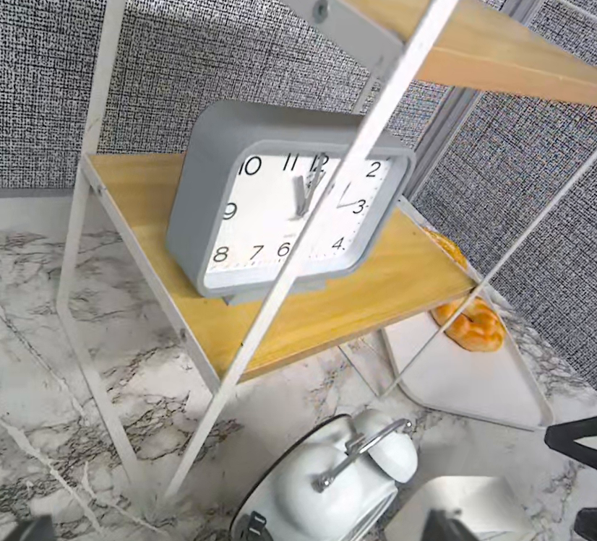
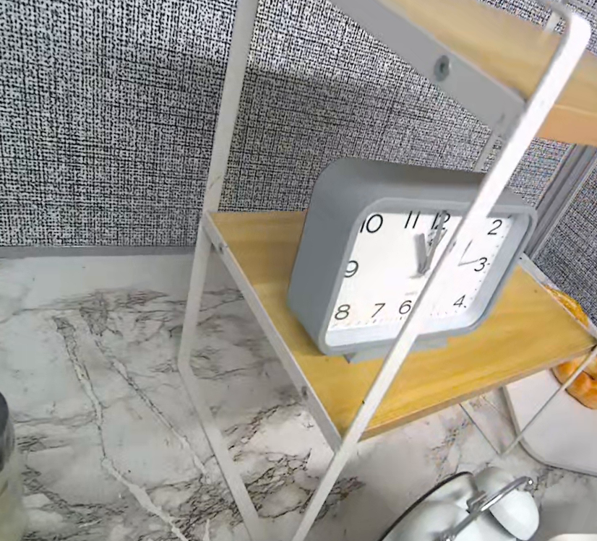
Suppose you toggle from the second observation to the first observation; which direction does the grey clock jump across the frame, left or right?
left
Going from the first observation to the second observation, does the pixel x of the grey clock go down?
no
